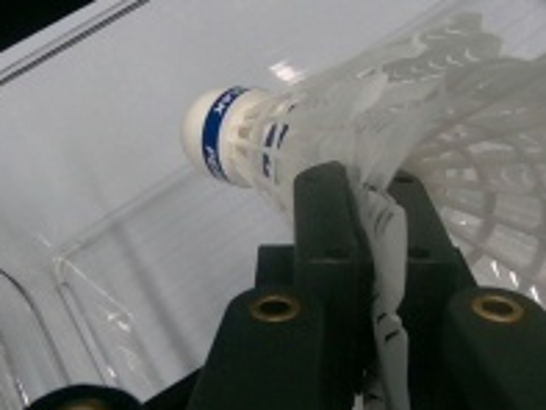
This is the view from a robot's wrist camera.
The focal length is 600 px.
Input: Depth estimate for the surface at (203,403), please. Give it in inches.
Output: 2.3 in
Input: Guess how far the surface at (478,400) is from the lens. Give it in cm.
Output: 6.3 cm
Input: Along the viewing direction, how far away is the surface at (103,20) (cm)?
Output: 30.3 cm
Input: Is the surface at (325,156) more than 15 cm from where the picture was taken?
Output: No
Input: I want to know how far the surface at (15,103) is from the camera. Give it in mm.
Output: 282 mm
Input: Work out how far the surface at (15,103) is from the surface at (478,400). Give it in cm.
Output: 26.8 cm
